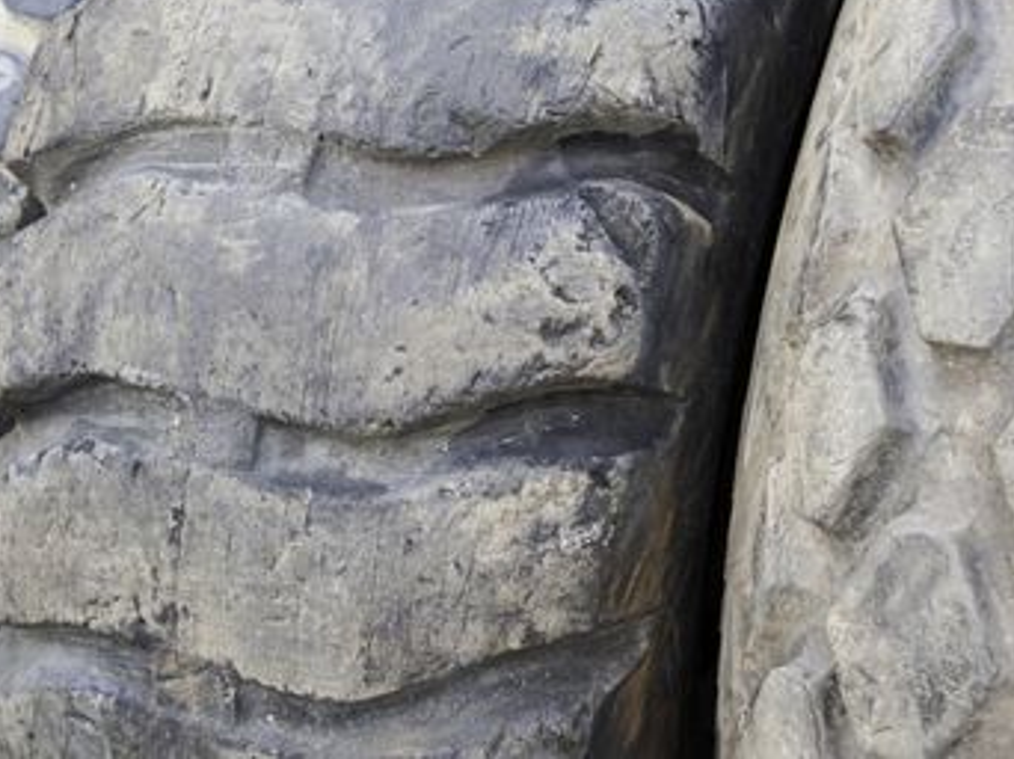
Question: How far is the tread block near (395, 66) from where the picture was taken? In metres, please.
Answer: 2.11 metres

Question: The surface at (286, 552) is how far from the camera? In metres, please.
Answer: 2.07 metres

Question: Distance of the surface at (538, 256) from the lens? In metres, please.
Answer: 2.05 metres

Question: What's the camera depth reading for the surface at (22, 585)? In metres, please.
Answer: 2.19 metres

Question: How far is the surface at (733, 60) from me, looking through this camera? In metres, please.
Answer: 2.12 metres

